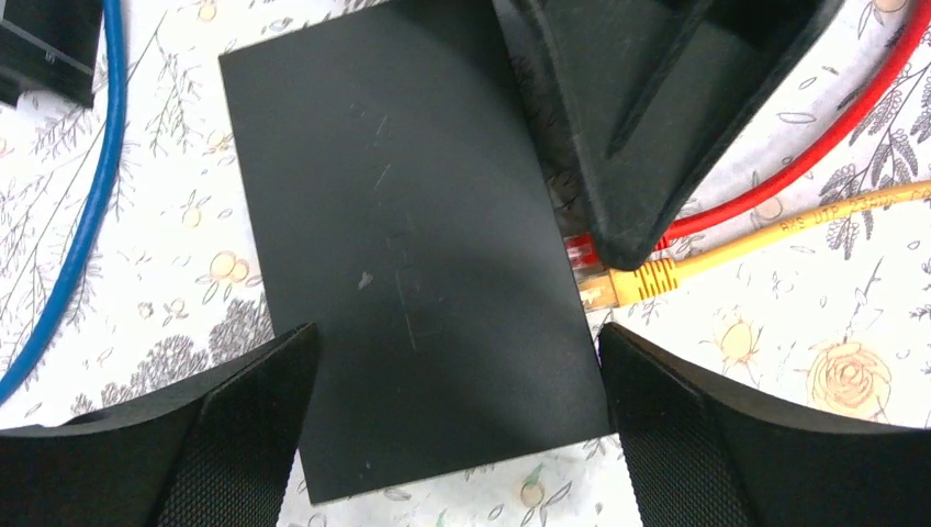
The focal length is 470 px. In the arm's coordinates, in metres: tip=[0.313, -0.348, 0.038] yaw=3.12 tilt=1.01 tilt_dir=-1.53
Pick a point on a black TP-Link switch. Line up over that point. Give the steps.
Black TP-Link switch: pixel (49, 27)
Where the gripper would land: (463, 328)
Error right in the picture ≈ -0.162 m
Error up in the picture ≈ 0.115 m
Picture right, in the arm's axes = (cos(yaw), sin(yaw)) = (cos(3.12), sin(3.12)) = (-1.000, 0.022)
Picture up, in the arm's axes = (-sin(yaw), cos(yaw)) = (-0.022, -1.000)
Move = error right · picture right + error up · picture up = -0.162 · (-1.000, 0.022) + 0.115 · (-0.022, -1.000) = (0.159, -0.119) m
Target = tip + move = (0.313, -0.348) + (0.159, -0.119) = (0.472, -0.467) m
Length of the move = √(0.159² + (-0.119)²) = 0.199 m
Lined up already (within 0.02 m)? 0.199 ≥ 0.02, so no
